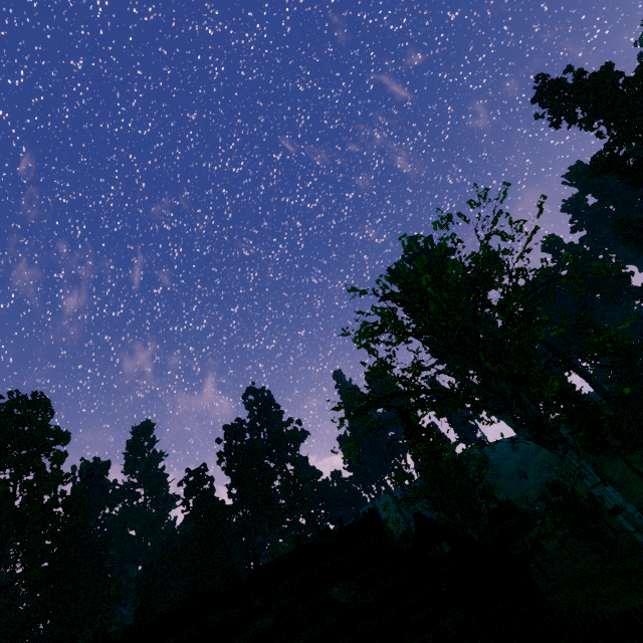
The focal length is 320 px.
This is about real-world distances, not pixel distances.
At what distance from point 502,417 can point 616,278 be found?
260 feet

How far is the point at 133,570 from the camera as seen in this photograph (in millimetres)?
78375

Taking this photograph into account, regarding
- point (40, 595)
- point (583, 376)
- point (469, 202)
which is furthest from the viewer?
point (583, 376)

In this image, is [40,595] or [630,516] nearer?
[630,516]

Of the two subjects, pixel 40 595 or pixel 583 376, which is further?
pixel 583 376

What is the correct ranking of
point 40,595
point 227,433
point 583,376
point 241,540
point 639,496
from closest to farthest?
point 639,496 → point 40,595 → point 583,376 → point 241,540 → point 227,433

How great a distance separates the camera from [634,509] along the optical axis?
382 inches

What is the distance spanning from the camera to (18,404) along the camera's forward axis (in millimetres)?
57750

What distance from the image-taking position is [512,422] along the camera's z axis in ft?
40.0

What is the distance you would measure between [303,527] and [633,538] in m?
58.8

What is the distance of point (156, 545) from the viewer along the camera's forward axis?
75.2 meters

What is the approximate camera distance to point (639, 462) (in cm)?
4503

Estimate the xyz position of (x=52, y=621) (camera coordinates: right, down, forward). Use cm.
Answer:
(-3621, 4040, 4331)

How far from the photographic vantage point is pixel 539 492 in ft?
205

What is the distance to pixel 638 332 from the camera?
7506 cm

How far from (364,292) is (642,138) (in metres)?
63.3

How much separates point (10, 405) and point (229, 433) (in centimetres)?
3822

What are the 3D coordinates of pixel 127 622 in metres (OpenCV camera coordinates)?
(-43.46, 67.27, 71.88)

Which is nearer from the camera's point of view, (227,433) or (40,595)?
(40,595)

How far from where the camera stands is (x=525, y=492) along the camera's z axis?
66.0 metres

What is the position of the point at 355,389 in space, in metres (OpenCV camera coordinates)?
(1.62, 3.27, 15.49)

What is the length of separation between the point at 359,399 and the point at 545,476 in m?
77.5

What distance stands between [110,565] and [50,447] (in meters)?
39.9
